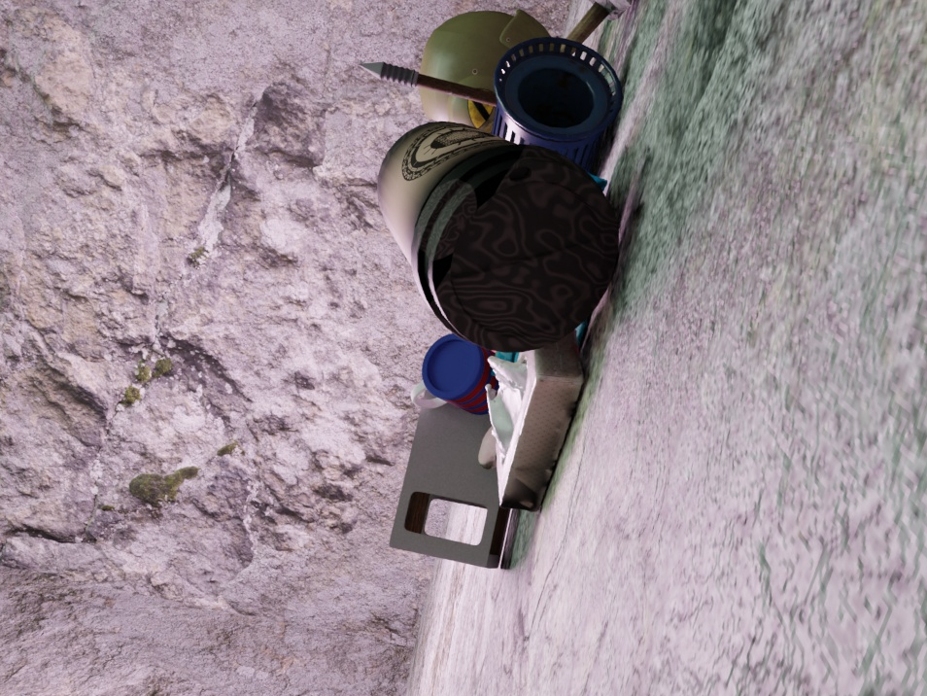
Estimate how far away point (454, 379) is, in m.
0.965
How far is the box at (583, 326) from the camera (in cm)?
90.6
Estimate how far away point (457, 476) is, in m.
1.024
